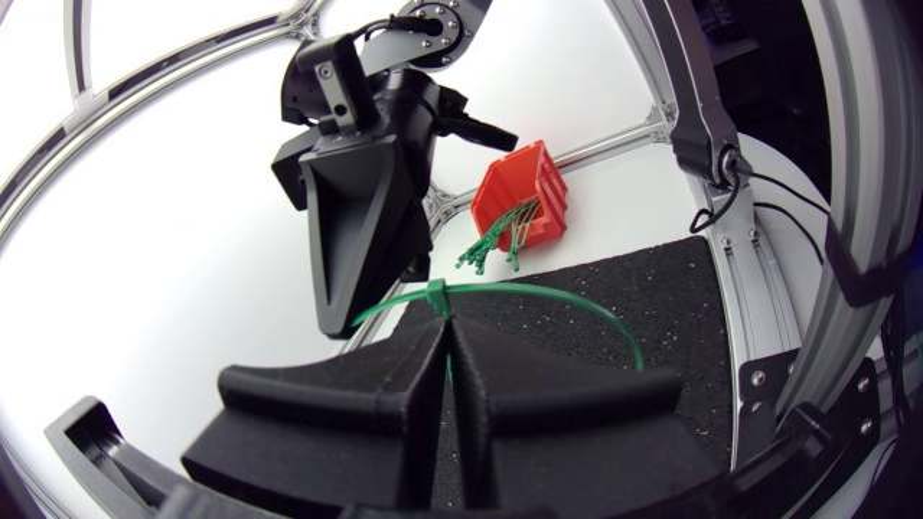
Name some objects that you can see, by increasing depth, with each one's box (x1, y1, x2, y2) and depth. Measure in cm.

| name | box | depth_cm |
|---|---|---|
| black foam mat | [398, 236, 733, 507] | 32.9 |
| red plastic bin | [472, 140, 567, 252] | 71.2 |

